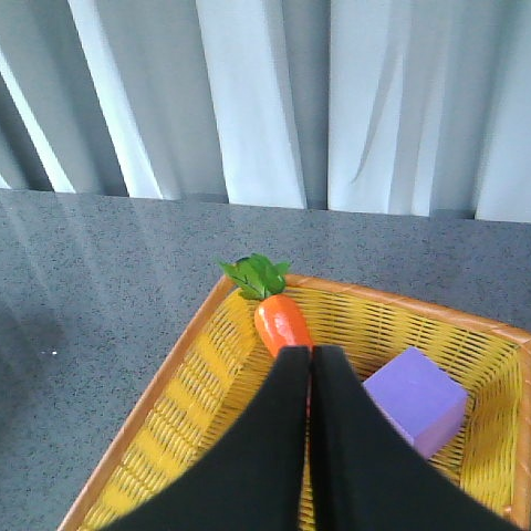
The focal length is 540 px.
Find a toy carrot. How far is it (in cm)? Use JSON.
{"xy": [280, 321], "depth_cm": 47.9}
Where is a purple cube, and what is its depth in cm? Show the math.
Location: (419, 398)
Edge pixels: (385, 365), (454, 434)
Size in pixels = sqrt((454 - 385)**2 + (434 - 365)**2) = 98 px
Real size ~ 7.9 cm
Depth = focal length * real size / size in pixels = 540 * 7.9 / 98 = 43.5 cm
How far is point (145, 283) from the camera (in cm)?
61.6
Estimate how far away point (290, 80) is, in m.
0.578
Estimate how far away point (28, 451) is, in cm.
47.9
